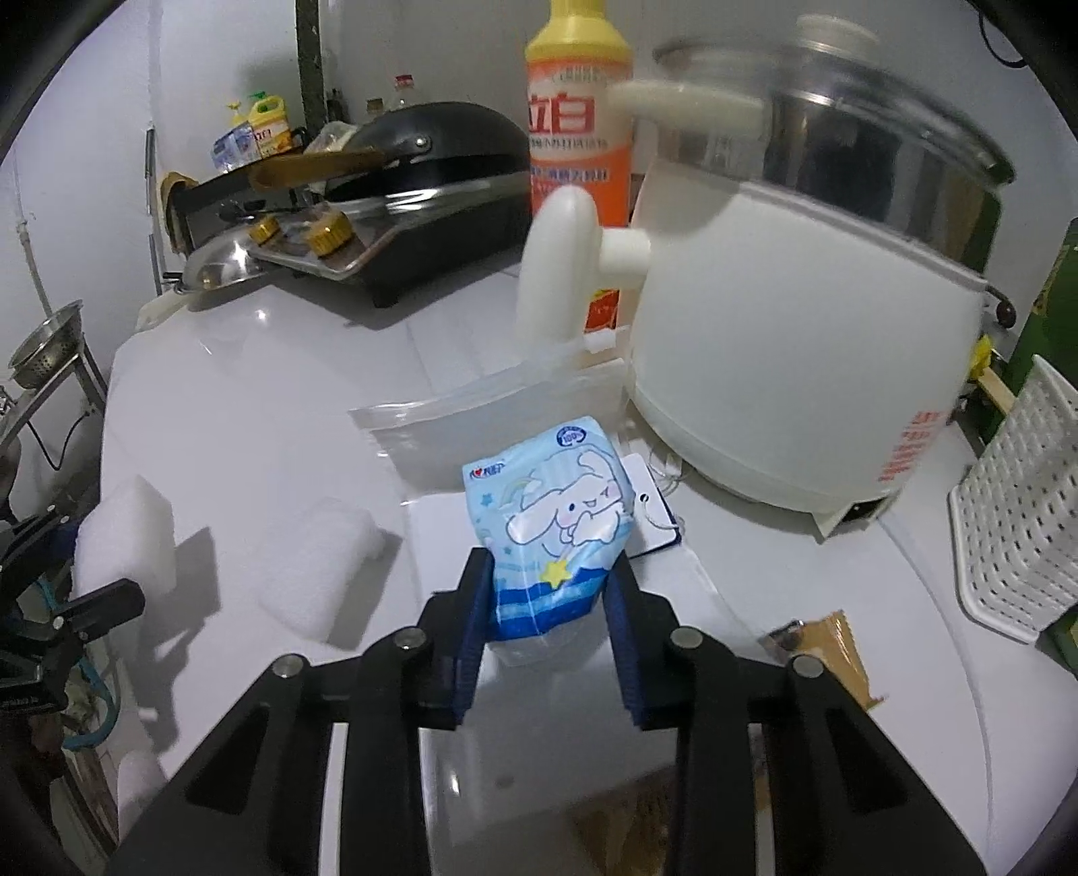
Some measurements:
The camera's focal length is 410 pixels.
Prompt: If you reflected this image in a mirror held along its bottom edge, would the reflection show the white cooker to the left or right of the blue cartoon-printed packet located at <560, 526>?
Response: right

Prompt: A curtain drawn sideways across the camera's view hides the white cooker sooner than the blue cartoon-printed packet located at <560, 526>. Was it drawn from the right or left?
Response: right

